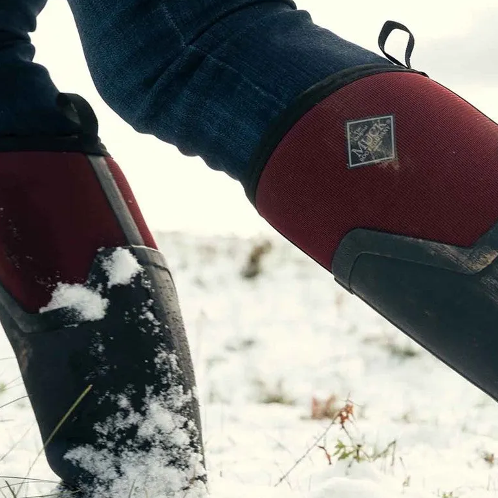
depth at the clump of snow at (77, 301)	103.1 cm
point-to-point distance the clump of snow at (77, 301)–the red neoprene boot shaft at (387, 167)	31.9 cm
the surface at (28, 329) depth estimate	104.7 cm
